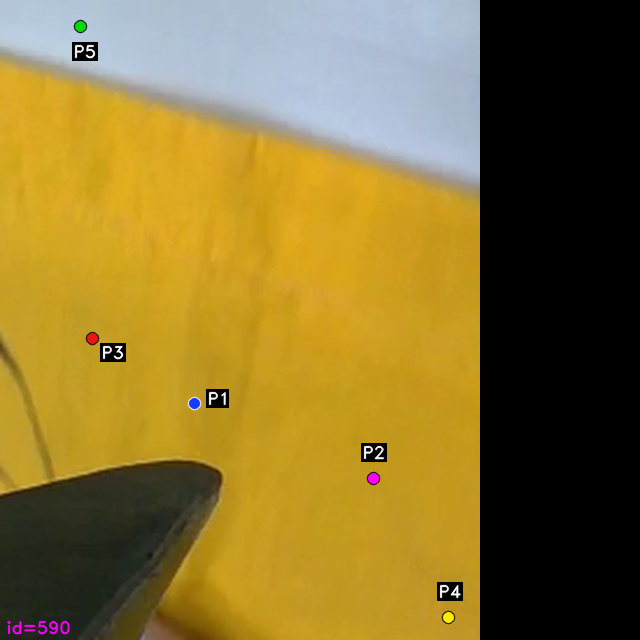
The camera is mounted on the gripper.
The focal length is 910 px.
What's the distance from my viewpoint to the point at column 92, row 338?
32.2 cm
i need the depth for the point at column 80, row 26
27.9 cm
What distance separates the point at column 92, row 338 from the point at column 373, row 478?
11.0 cm
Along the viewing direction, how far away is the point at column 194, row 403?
30.6 cm
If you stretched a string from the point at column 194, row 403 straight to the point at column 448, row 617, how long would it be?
10.2 cm
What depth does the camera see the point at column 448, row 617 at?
27.9 cm
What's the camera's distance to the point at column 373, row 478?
27.6 cm
